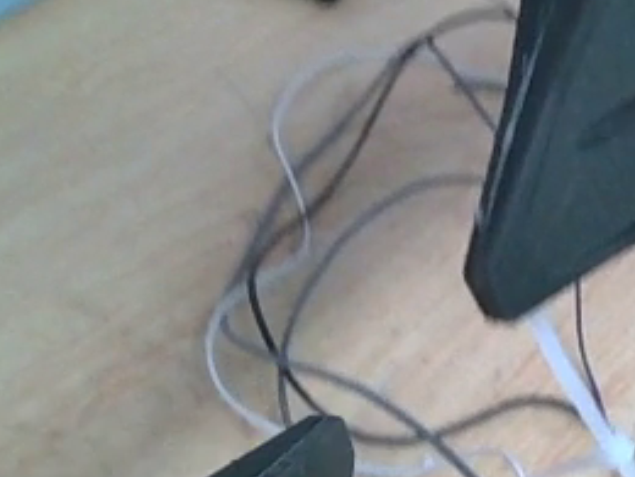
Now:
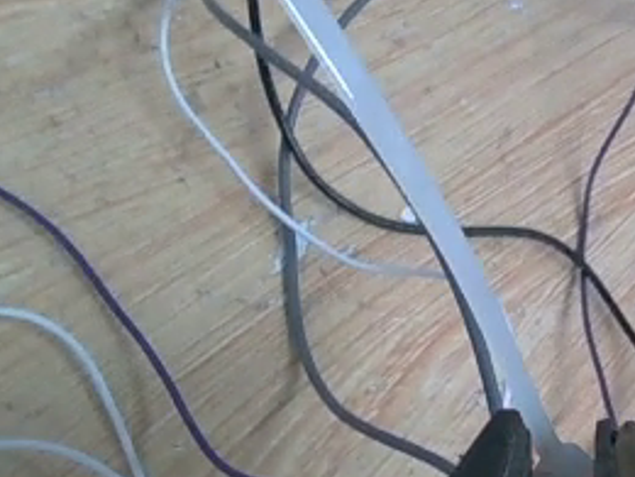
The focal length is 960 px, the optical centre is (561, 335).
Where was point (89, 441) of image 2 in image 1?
out of view
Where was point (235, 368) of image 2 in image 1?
out of view
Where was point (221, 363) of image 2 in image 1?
out of view
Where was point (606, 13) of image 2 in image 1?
hidden
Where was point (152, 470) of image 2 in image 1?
out of view
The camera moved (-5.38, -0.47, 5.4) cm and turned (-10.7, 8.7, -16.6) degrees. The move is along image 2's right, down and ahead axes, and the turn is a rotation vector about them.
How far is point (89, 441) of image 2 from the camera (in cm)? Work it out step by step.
Same point in image 1: out of view, so can't triangulate
Estimated depth ≈ 20.3 cm
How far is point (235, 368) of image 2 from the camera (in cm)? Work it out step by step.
Same point in image 1: out of view, so can't triangulate
Estimated depth ≈ 22.5 cm
